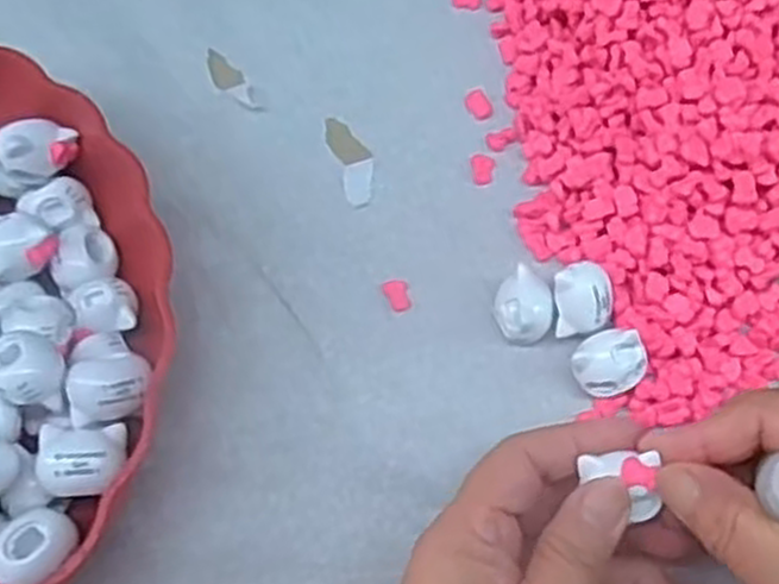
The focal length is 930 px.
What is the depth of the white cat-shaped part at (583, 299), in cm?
32.7
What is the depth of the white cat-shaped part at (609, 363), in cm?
32.2
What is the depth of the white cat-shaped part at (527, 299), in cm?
33.4
